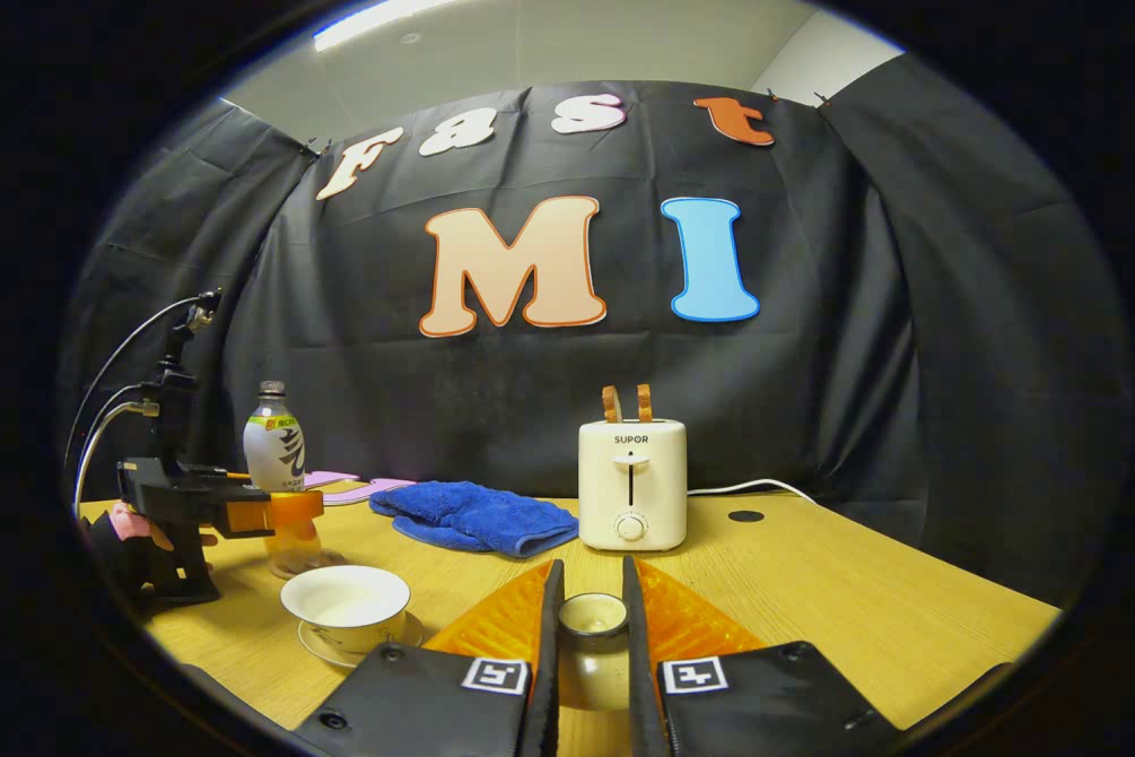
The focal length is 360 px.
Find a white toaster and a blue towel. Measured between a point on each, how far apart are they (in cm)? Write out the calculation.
White toaster: pixel (629, 450), depth ~ 38.3 cm
Blue towel: pixel (454, 514), depth ~ 45.3 cm
Difference across the image ~ 26.1 cm
Depth difference = 45.3 - 38.3 = 7.0 cm
Distance = sqrt(difference across the image**2 + depth difference**2) = sqrt(26.1**2 + 7.0**2) = 27.0 cm
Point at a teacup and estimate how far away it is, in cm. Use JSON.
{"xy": [349, 599], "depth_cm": 15.1}
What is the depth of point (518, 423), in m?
0.68
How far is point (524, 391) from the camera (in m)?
0.67
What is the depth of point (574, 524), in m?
0.48
